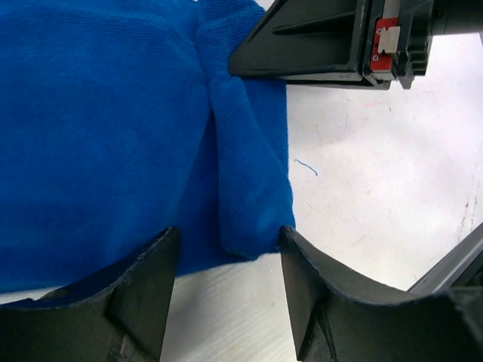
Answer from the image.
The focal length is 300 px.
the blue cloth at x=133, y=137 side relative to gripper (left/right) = left
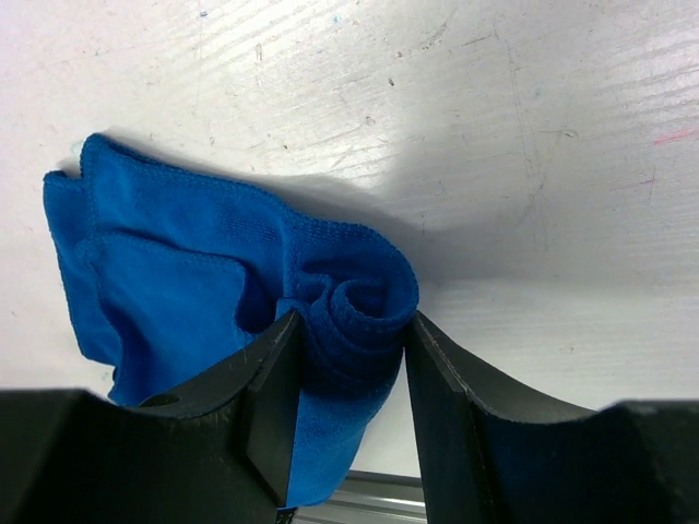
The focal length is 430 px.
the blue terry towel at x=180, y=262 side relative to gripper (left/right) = left
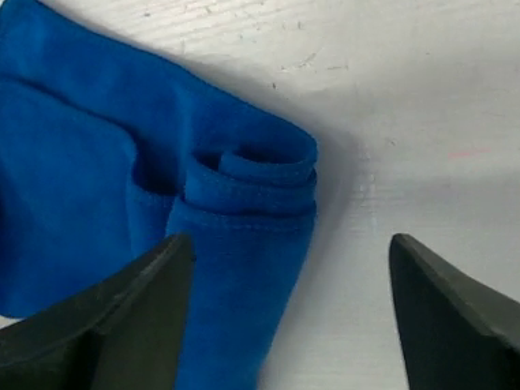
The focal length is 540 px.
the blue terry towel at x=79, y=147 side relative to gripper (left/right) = left
